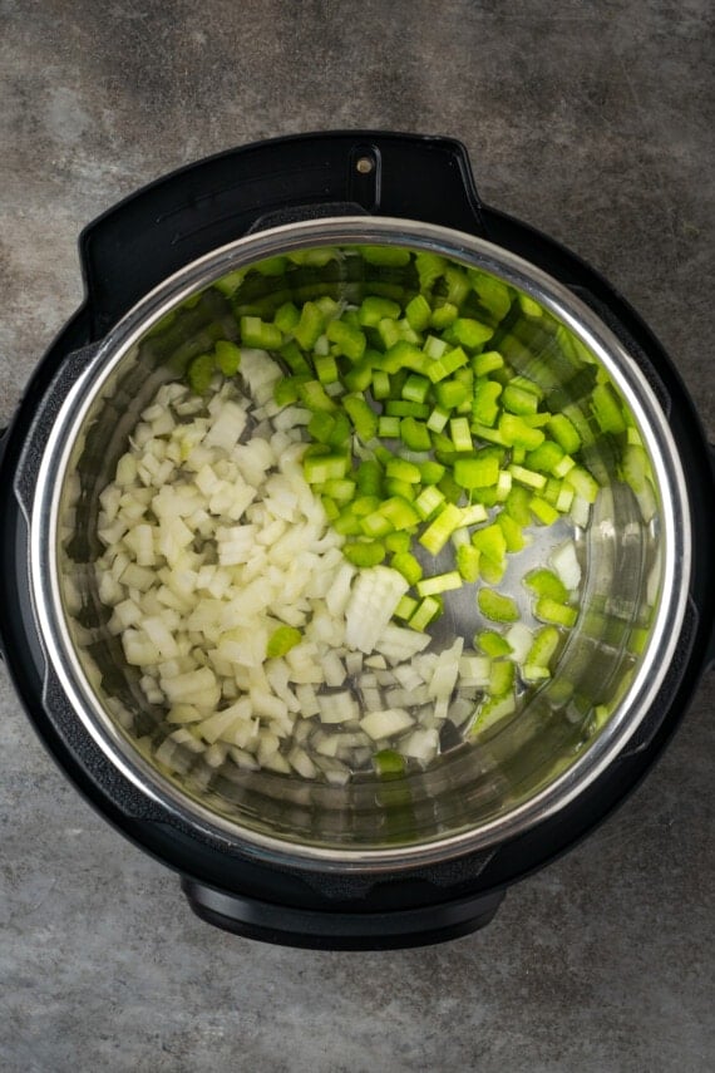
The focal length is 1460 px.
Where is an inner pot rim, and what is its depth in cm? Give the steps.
Position in the image: (457, 252)
Edges: (30, 533), (688, 533)
Span in pixels = 688 - 30 = 658 px
Actual span ~ 22.8 cm
Distance from the camera = focal length * actual span / span in pixels = 1460 * 22.8 / 658 = 50.6 cm
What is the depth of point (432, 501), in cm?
57.9
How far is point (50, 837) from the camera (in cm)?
60.0
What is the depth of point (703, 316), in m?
0.607
